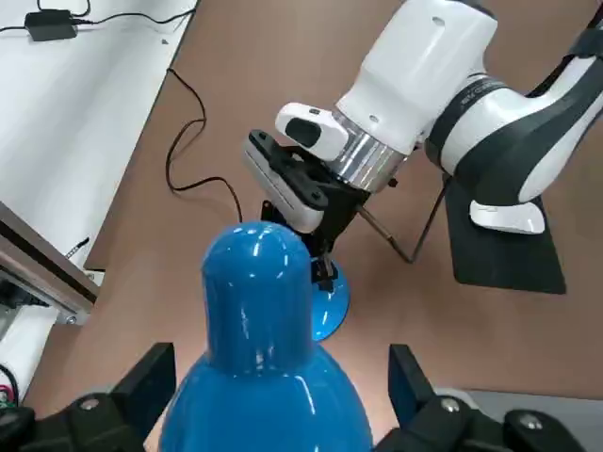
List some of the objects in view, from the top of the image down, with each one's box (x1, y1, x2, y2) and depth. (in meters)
black power adapter: [24, 9, 77, 41], 0.766 m
black mouse pad: [446, 181, 566, 294], 0.534 m
white computer mouse: [470, 202, 546, 234], 0.553 m
blue round plastic object: [160, 222, 372, 452], 0.134 m
blue round plastic object: [312, 267, 350, 341], 0.478 m

